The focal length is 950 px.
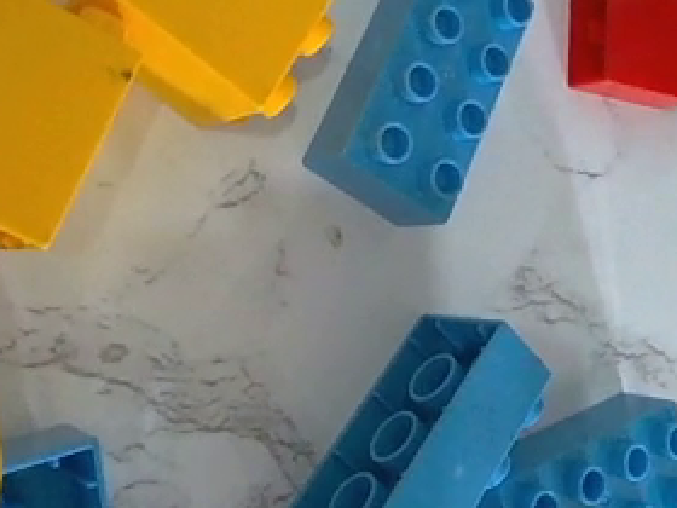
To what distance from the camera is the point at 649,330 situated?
0.912 ft

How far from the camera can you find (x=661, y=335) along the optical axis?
28.1 centimetres

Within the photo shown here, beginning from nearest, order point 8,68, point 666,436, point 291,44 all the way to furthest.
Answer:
point 8,68 → point 291,44 → point 666,436

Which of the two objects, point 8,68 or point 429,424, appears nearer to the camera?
point 8,68

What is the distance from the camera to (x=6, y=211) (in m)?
0.156

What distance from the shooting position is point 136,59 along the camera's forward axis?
16.8 centimetres

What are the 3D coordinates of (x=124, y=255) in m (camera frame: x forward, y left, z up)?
(0.199, 0.044, 0.000)

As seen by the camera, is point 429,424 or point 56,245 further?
point 429,424

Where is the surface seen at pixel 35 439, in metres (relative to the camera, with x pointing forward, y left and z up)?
(0.183, 0.056, -0.034)

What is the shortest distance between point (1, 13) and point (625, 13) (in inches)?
6.66

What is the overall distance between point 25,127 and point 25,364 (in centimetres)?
5.3

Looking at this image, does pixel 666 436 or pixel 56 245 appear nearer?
pixel 56 245

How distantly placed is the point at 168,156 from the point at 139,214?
14 mm

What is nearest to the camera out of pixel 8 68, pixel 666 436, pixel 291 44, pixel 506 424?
pixel 8 68

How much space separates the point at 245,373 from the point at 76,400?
0.121 ft

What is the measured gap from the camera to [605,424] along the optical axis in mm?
251

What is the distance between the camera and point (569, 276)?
26.3 centimetres

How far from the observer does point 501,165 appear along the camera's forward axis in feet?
0.821

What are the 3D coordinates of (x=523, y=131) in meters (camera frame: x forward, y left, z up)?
(0.254, -0.050, 0.033)

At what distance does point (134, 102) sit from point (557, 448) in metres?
0.132

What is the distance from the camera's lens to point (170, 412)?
20.5 centimetres

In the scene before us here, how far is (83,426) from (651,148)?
180 mm

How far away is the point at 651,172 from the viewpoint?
11.03 inches
